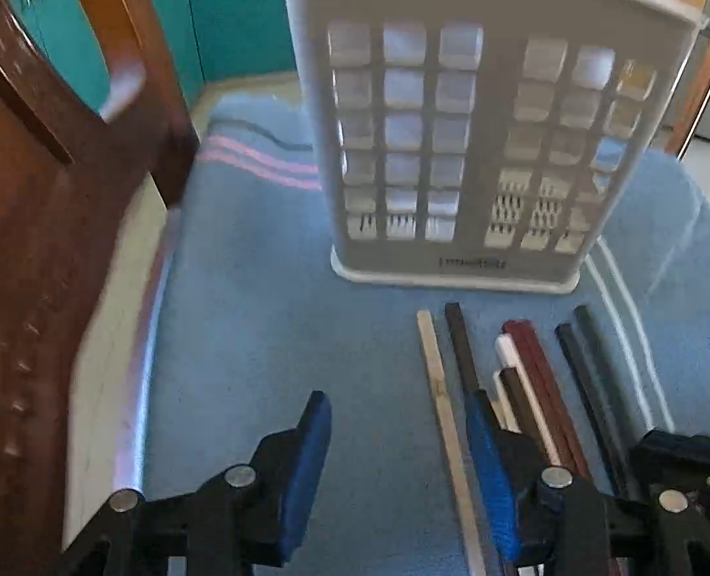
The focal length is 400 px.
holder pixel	[466, 143]
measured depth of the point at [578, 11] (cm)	8.6
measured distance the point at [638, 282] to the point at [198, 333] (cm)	24.1
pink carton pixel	not in view
